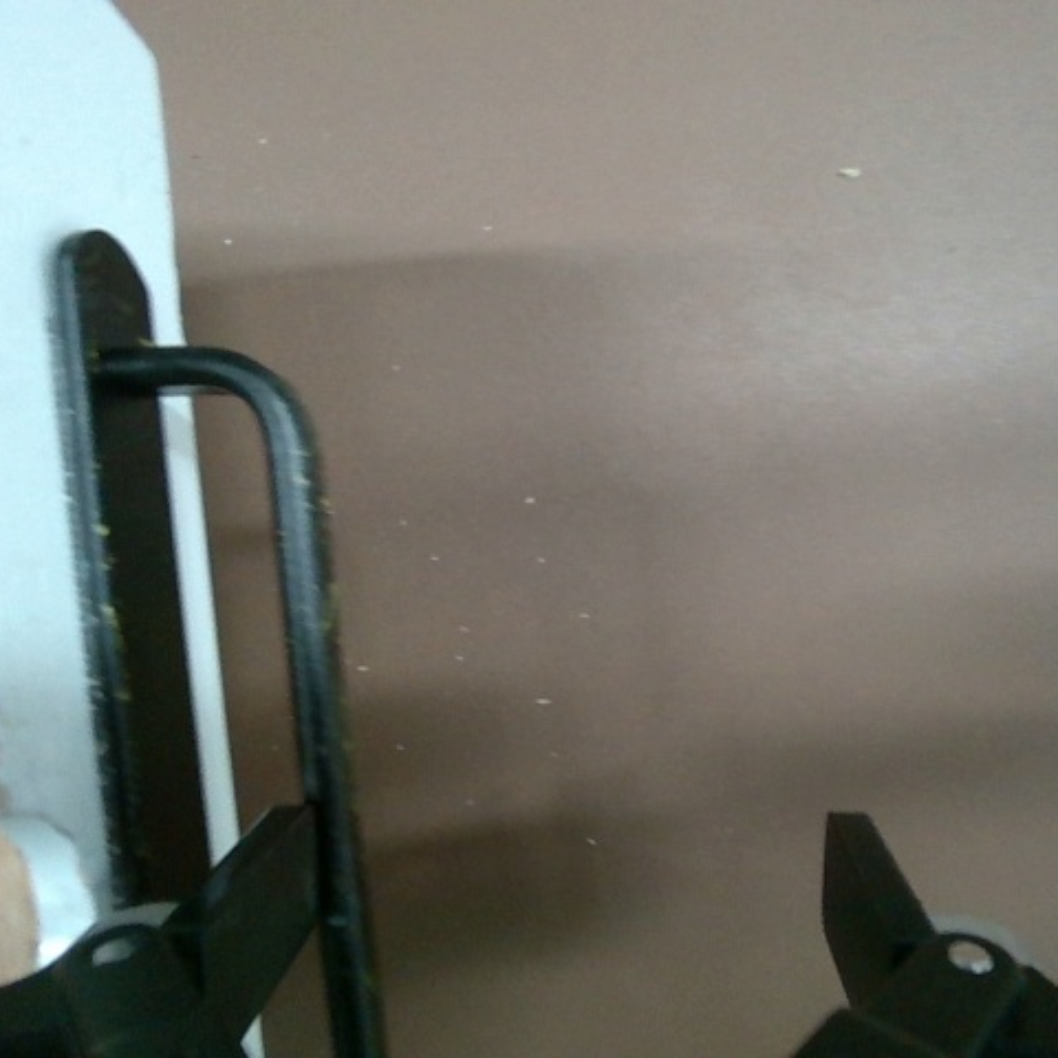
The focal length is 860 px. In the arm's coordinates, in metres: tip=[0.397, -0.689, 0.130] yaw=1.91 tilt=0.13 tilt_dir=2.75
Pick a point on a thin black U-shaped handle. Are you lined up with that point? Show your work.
Thin black U-shaped handle: pixel (188, 369)
Where the gripper would land: (568, 716)
Gap right in the image ≈ -0.068 m
Gap up in the image ≈ 0.095 m
Image right, in the arm's axes = (cos(yaw), sin(yaw)) = (cos(1.91), sin(1.91)) = (-0.333, 0.943)
Image up, in the arm's axes = (-sin(yaw), cos(yaw)) = (-0.943, -0.333)
Move = gap right × image right + gap up × image up = -0.068 × (-0.333, 0.943) + 0.095 × (-0.943, -0.333) = (-0.067, -0.096) m
New position = tip + move = (0.397, -0.689) + (-0.067, -0.096) = (0.330, -0.785) m
Length of the move = √((-0.067)² + (-0.096)²) = 0.117 m
Lined up (within 0.02 m)? 0.117 ≥ 0.02, so no
